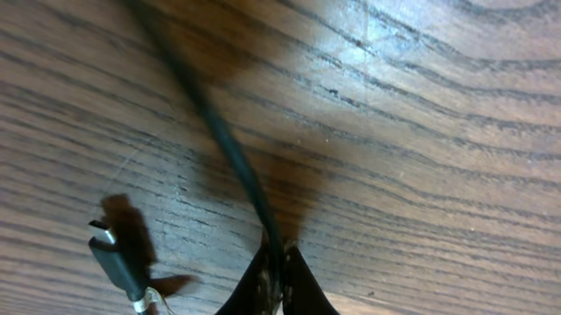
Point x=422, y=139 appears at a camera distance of 0.079 m.
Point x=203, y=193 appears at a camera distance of 0.084 m.
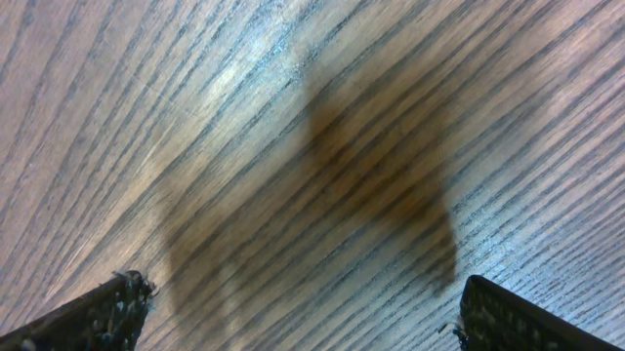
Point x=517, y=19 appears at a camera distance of 0.081 m.
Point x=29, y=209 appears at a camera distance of 0.113 m.
